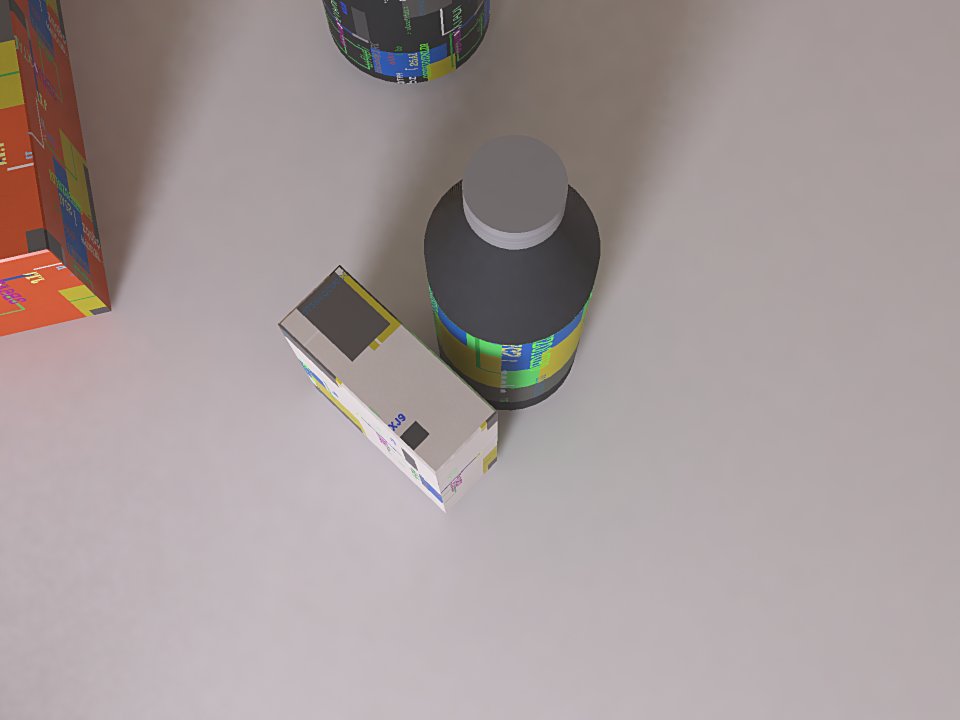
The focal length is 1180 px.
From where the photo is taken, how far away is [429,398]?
0.39 meters

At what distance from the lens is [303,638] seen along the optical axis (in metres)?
0.46

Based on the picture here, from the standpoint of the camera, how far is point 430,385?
39.2cm

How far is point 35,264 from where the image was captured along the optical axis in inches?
17.12

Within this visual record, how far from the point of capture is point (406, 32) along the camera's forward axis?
0.48m

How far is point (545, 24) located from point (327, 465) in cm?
22.0

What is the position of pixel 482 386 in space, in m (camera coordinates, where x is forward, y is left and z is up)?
(0.453, -0.001, -0.010)

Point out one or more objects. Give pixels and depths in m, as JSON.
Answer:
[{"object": "bottle", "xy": [511, 272], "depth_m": 0.354}]

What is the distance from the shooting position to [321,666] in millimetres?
459

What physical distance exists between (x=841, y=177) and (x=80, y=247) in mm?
320

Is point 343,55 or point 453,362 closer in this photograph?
point 453,362

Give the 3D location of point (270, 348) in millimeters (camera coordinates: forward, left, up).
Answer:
(493, 87, 5)

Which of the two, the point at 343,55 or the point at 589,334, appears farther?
the point at 343,55

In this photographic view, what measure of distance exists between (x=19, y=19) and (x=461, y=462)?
0.25 metres

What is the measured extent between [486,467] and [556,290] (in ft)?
0.40

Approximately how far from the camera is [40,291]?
1.507ft

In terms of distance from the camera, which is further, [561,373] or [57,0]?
[57,0]

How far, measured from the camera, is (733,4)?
1.748ft
